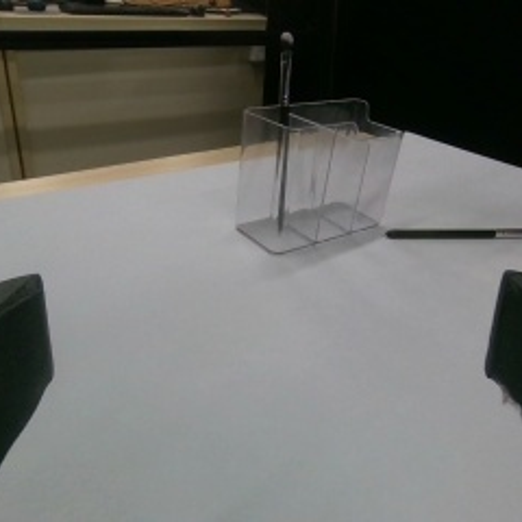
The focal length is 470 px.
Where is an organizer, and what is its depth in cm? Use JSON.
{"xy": [318, 155], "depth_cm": 34.3}
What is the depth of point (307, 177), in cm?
34.8
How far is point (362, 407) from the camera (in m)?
0.242
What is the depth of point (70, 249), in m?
0.361
